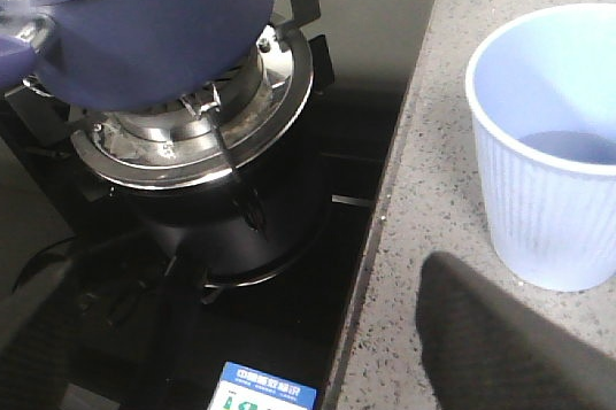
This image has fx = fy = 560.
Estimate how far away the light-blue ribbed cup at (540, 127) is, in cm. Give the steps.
Real size ≈ 12.4 cm
Edge pixels: (540, 10), (540, 286)
Size in the image = 286 − 10 = 276 px
Distance = focal length × real size ÷ size in the image = 560 × 12.4 ÷ 276 = 25.2 cm
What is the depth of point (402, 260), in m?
0.291
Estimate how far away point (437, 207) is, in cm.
30.7
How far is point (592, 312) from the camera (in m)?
0.253
